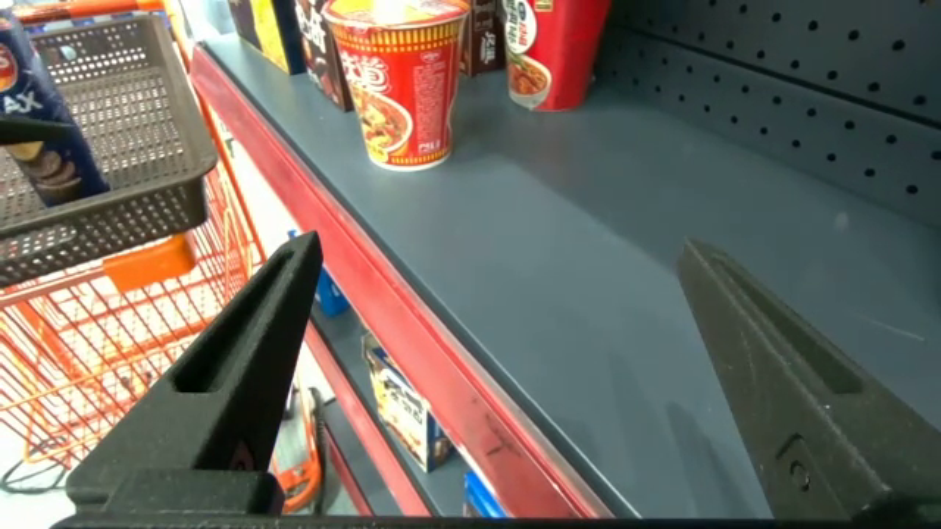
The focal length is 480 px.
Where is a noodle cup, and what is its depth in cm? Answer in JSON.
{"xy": [397, 36], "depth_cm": 30.1}
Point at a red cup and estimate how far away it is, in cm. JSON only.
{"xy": [550, 27], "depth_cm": 39.4}
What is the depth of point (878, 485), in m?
0.07
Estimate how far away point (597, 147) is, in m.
0.40
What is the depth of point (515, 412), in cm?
22.2
